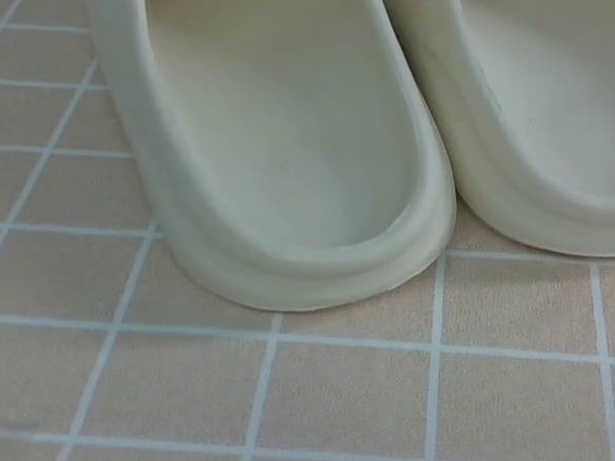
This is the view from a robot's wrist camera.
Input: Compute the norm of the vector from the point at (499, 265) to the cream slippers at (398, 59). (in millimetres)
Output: It comes to 75 mm.
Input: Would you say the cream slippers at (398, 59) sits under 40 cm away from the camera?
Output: yes
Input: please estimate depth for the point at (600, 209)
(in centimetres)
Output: Its depth is about 27.2 cm.
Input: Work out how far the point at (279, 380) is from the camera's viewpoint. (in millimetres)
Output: 266 mm from the camera.
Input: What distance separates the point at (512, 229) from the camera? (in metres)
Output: Depth: 0.290 m.
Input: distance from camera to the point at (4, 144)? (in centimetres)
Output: Roughly 35.1 cm from the viewpoint.
